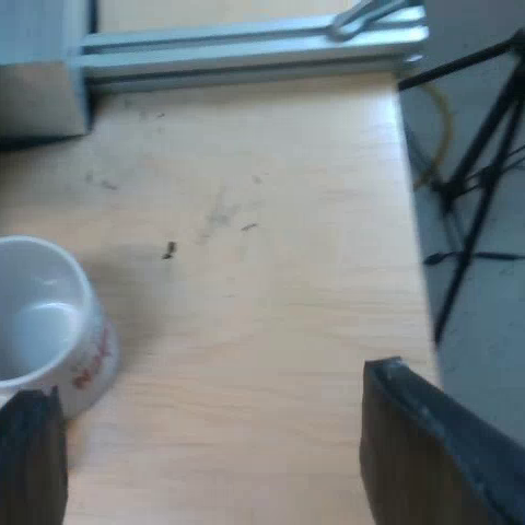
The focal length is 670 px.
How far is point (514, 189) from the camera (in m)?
1.29
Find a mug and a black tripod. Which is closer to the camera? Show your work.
Mug: at (12, 317), depth ≈ 41.9 cm
Black tripod: at (487, 178), depth ≈ 103.8 cm
Depths: 41.9 < 103.8
Closer: mug
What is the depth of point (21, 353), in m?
0.42
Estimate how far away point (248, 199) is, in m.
0.46
